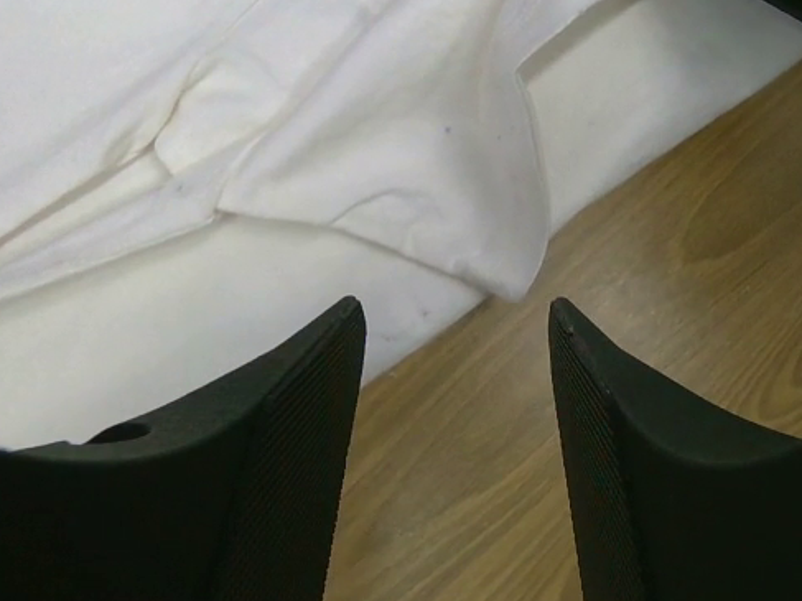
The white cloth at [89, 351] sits 13 cm from the gripper's fingertips.
